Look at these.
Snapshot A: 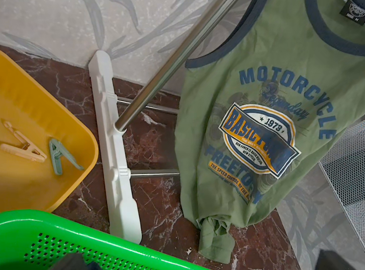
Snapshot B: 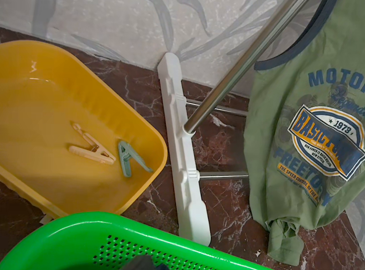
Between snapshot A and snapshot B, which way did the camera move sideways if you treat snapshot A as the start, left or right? left
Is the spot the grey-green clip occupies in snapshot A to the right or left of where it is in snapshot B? left
